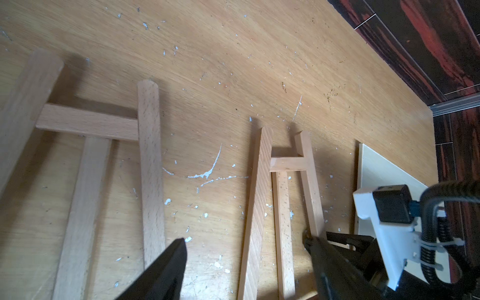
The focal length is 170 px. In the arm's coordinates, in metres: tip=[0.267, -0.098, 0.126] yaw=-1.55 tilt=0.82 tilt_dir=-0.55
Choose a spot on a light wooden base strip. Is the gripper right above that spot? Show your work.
Light wooden base strip: pixel (74, 265)
Spot straight below the gripper: (194, 216)
Gap right in the picture ≈ -0.099 m
Gap up in the picture ≈ -0.027 m
Picture right, in the arm's axes = (cos(yaw), sin(yaw)) = (cos(-1.55), sin(-1.55)) = (0.021, -1.000)
Picture up, in the arm's axes = (-sin(yaw), cos(yaw)) = (1.000, 0.021)
Move = gap right × picture right + gap up × picture up = -0.099 × (0.021, -1.000) + (-0.027) × (1.000, 0.021) = (-0.029, 0.098) m
New position = tip + move = (0.267, -0.098) + (-0.029, 0.098) = (0.238, 0.000) m
Distance to move = √((-0.029)² + 0.098²) = 0.102 m
Lined up (within 0.02 m)? 0.102 ≥ 0.02, so no
